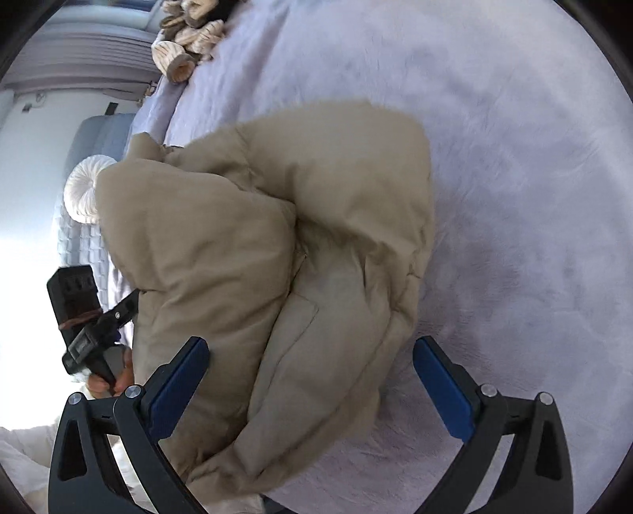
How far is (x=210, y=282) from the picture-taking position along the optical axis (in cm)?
12.3

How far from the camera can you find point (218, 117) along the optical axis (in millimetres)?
340

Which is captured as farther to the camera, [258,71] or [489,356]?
[258,71]

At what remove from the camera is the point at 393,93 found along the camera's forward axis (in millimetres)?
144

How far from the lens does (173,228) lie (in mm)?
125

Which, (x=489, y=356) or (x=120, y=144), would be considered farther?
(x=120, y=144)

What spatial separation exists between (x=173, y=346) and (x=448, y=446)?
0.626 ft

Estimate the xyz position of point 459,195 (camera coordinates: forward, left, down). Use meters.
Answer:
(0.123, -0.091, -0.045)

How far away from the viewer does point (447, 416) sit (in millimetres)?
71

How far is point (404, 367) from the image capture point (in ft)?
0.47

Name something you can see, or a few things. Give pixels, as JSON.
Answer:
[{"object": "jacket", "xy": [277, 237]}]

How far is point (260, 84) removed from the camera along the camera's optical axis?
25.7cm

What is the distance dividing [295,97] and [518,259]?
0.833 ft

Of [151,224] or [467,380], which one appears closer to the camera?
[467,380]

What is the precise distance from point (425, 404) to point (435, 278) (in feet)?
0.28

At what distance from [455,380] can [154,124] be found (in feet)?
2.80

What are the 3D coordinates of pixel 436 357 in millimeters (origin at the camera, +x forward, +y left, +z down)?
(90, -55, 38)

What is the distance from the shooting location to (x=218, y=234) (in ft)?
0.42
